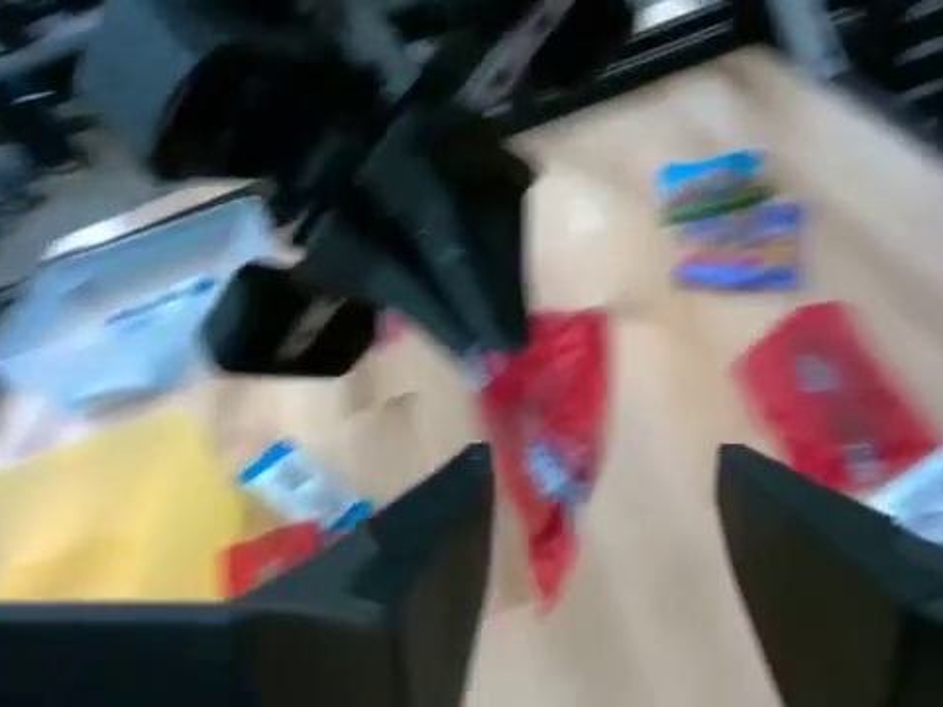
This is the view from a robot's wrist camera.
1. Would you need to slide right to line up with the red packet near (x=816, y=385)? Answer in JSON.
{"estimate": true}
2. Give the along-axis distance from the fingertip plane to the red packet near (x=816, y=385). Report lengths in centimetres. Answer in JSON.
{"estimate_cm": 18.1}
